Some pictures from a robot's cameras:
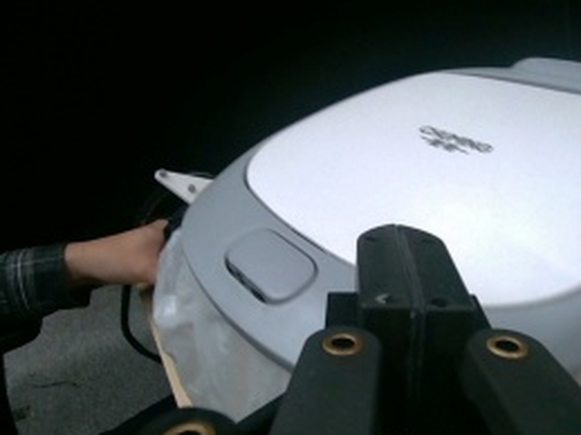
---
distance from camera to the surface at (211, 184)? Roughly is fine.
9 inches
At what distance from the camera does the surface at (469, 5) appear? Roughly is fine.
41 inches
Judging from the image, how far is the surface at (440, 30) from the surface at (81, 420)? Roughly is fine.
50 inches
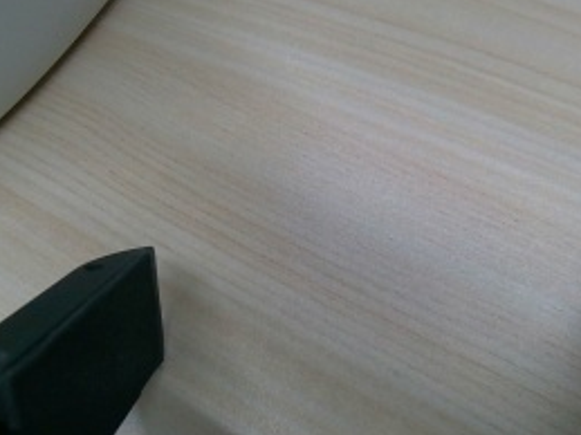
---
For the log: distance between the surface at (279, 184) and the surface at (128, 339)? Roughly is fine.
2 inches
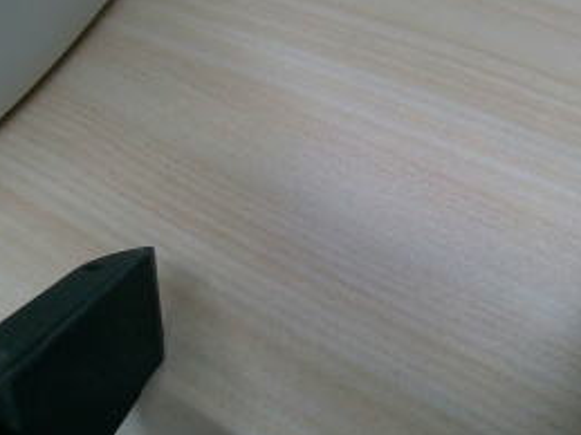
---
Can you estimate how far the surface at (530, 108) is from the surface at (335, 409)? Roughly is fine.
4 inches
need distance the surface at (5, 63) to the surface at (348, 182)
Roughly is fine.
4 inches
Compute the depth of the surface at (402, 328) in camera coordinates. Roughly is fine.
4 inches
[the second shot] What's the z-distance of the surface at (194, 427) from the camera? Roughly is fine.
4 inches
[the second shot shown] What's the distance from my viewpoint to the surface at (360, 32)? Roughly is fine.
6 inches
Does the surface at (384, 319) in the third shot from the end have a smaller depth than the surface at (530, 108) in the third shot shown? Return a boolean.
true
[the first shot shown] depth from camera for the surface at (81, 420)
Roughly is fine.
50 inches
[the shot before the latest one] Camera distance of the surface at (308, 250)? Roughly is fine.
4 inches
